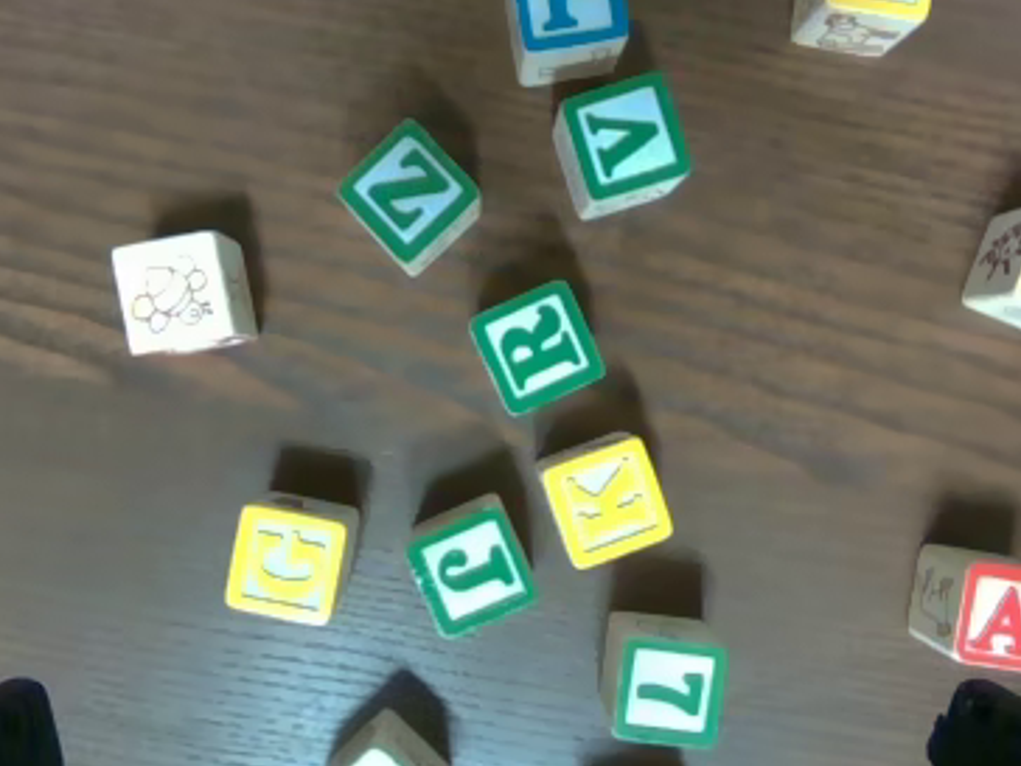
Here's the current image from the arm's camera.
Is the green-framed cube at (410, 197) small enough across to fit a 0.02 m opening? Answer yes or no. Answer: No.
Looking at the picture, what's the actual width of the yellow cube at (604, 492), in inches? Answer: Approximately 1.2 in.
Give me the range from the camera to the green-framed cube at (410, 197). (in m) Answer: Approximately 0.252 m.
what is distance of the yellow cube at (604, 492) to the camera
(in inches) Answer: Approximately 10.1 in.
